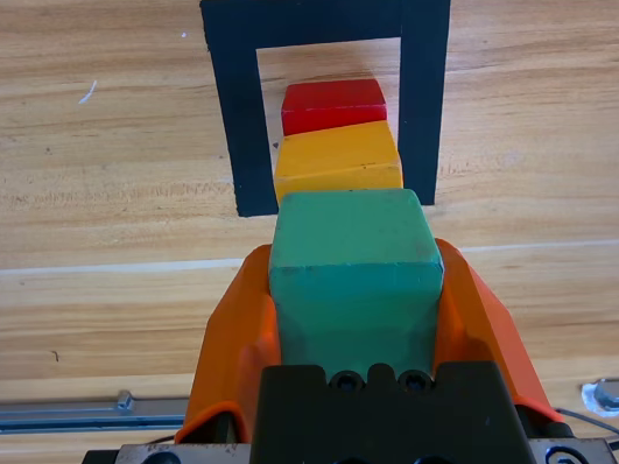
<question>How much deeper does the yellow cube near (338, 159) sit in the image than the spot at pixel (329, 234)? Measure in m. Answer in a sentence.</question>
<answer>It's 0.031 m farther away.</answer>
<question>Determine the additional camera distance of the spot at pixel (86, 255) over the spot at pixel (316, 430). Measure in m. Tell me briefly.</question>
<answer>Estimated 0.191 m.</answer>
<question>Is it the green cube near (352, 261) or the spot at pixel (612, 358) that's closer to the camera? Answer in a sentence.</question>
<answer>The green cube near (352, 261) is closest.</answer>
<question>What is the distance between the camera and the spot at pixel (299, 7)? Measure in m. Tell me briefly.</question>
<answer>Close to 0.189 m.</answer>
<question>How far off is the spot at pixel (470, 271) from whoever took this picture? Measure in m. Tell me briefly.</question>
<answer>Maybe 0.115 m.</answer>
